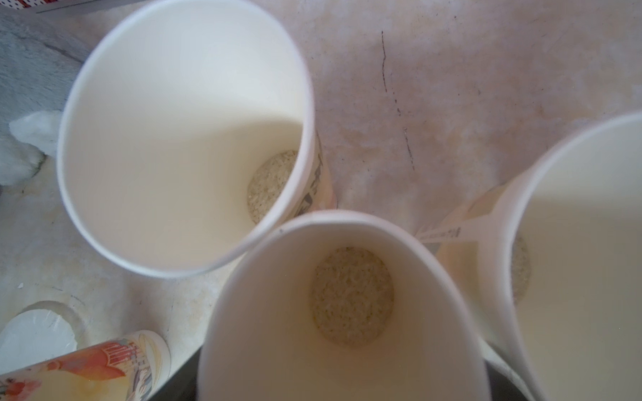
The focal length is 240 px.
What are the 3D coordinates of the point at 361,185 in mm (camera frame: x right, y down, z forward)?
(41, -14, 238)

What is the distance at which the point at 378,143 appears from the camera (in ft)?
0.79

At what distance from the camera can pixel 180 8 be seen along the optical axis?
3.35 inches

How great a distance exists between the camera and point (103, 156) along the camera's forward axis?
91 mm

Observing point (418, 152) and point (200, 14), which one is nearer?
point (200, 14)

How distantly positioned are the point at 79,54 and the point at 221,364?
33.7cm

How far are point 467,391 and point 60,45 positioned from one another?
391mm

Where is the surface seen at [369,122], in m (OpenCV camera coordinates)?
(0.051, -0.075, 0.246)

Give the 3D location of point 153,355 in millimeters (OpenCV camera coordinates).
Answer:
(-153, 133, 226)

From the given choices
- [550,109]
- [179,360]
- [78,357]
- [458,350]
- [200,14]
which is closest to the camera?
[458,350]

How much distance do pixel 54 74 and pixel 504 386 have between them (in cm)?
38.4

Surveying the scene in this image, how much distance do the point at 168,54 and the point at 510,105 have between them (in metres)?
0.28

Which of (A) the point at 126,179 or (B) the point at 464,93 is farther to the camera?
(B) the point at 464,93

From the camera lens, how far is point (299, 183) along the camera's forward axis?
72 mm

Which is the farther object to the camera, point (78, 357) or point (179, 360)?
point (179, 360)

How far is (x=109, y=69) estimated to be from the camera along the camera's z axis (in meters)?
0.09

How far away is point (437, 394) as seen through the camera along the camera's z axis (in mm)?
79

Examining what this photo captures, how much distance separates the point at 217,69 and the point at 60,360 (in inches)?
8.72

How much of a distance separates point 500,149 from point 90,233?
28.7 cm

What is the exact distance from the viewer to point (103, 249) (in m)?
0.08

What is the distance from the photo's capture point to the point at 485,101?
23.0cm

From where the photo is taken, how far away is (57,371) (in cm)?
16.6

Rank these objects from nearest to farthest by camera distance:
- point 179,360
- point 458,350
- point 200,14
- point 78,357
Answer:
point 458,350 < point 200,14 < point 78,357 < point 179,360
